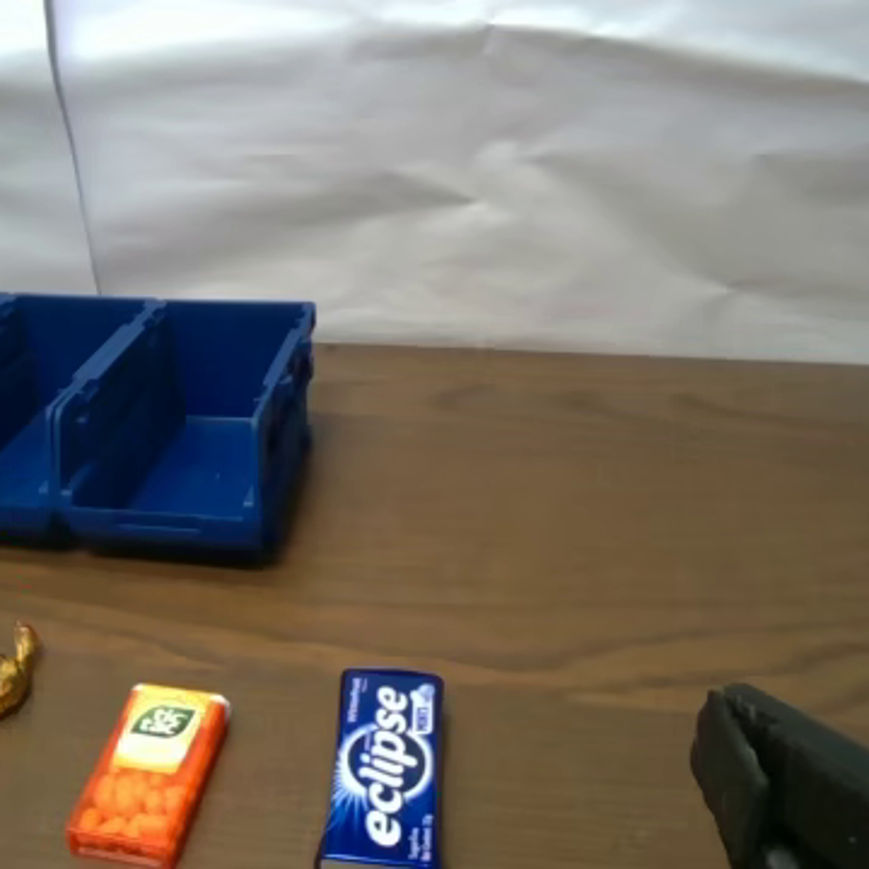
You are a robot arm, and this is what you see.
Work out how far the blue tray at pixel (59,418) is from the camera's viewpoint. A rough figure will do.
Roughly 37 centimetres.
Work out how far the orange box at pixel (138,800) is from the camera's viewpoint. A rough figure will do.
Roughly 26 centimetres.
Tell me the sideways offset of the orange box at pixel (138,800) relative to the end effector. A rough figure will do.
Left by 7 centimetres.
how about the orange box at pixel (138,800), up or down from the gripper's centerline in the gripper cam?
Down.
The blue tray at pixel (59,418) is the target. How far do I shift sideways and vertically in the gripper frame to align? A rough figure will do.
Left by 13 centimetres and down by 9 centimetres.
